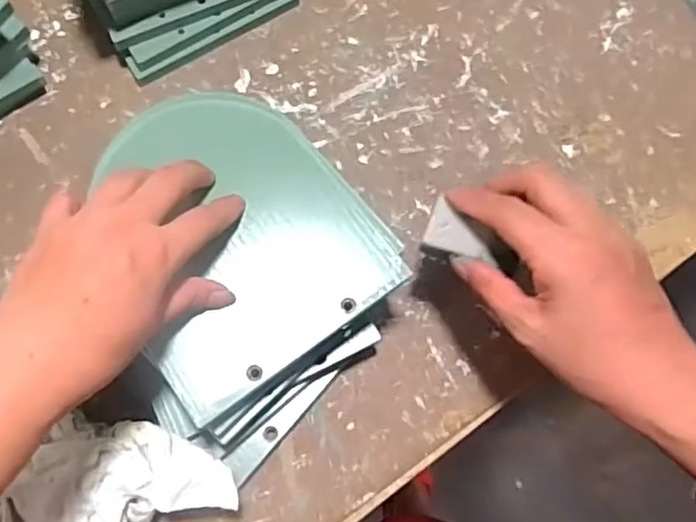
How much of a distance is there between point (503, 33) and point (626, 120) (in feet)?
0.379

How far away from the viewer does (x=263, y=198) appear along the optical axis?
0.403 metres

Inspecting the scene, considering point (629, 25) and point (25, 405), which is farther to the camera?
point (629, 25)

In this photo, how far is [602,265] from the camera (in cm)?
31.0

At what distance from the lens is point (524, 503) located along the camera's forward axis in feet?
4.402

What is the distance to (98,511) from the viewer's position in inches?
14.12

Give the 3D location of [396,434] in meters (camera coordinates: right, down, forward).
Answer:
(0.029, 0.112, 0.430)

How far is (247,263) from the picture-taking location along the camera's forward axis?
405 mm

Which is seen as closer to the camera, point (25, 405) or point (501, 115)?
point (25, 405)

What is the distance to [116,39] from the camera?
0.453 metres

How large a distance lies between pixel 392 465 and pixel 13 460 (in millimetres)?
250

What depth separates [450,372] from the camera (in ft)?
1.462

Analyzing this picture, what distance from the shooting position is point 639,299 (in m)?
0.314

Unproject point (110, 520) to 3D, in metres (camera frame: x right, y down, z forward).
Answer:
(-0.138, 0.149, 0.362)

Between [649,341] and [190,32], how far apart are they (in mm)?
374

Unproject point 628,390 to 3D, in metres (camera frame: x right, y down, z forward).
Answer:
(0.126, 0.058, 0.313)

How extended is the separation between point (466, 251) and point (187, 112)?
0.612 ft

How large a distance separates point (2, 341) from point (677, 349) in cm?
30.4

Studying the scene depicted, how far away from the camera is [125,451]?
0.363 meters

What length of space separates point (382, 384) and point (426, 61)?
254mm
